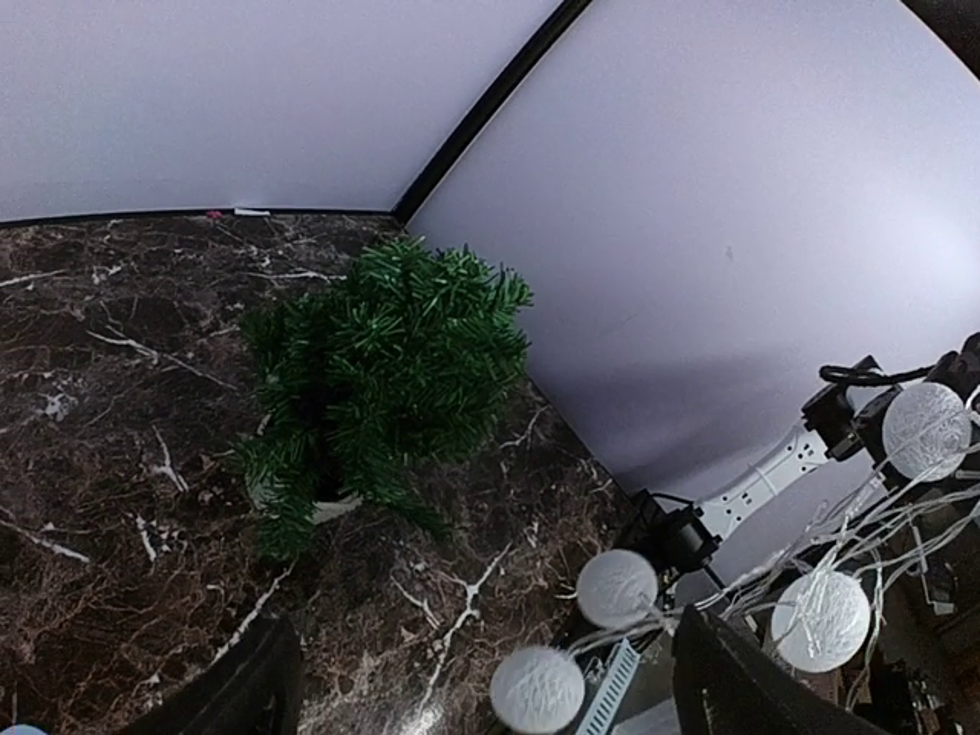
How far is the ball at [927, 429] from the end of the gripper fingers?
around 29.3 centimetres

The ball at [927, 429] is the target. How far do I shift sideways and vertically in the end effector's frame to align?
25.9 centimetres right, 3.7 centimetres down

